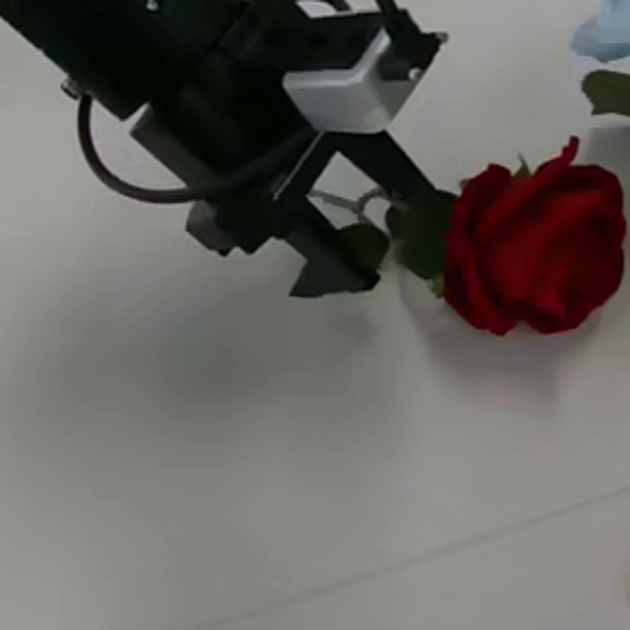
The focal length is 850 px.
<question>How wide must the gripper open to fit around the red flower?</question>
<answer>7.8 cm</answer>
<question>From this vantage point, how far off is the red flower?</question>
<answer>35.0 cm</answer>
